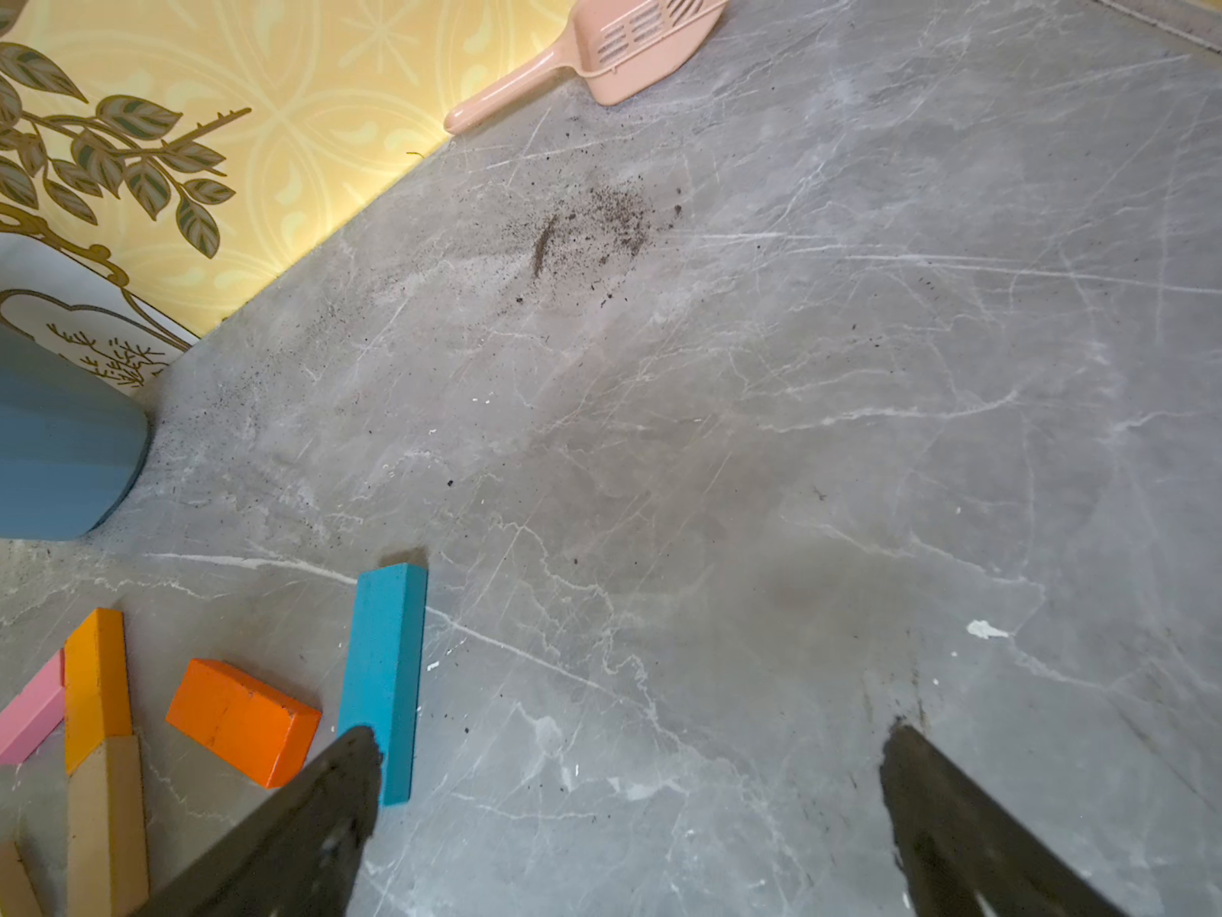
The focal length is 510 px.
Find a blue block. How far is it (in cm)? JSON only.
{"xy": [386, 644], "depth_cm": 22.4}
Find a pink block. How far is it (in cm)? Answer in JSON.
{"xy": [24, 724], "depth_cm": 30.4}
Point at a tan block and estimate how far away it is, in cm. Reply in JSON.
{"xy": [106, 785], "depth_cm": 25.9}
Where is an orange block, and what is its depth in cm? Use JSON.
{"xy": [259, 727], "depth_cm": 23.6}
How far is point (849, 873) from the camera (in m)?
0.150
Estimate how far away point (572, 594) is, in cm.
21.5
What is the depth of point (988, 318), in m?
0.191
